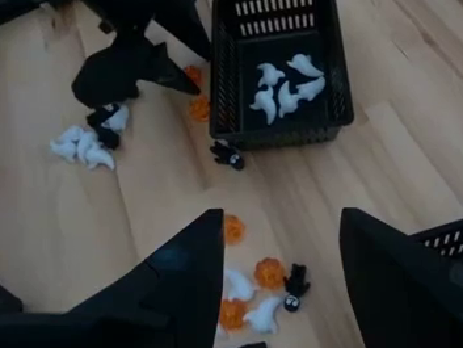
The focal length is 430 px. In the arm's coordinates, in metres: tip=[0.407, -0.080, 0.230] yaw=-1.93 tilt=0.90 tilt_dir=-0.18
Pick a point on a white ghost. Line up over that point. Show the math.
White ghost: at (260, 315)
Spot straight below the gripper: (327, 333)
Error right in the picture ~ -0.046 m
Error up in the picture ~ 0.013 m
Picture right, in the arm's axes = (cos(yaw), sin(yaw)) = (cos(-1.93), sin(-1.93)) = (-0.352, -0.936)
Picture up, in the arm's axes = (-sin(yaw), cos(yaw)) = (0.936, -0.352)
Move = error right * picture right + error up * picture up = -0.046 * (-0.352, -0.936) + 0.013 * (0.936, -0.352) = (0.028, 0.038) m
Goal = tip + move = (0.407, -0.080) + (0.028, 0.038) = (0.435, -0.042) m
Distance to move = sqrt(0.028**2 + 0.038**2) = 0.047 m
Already lined up (within 0.02 m)? 0.047 >= 0.02, so no
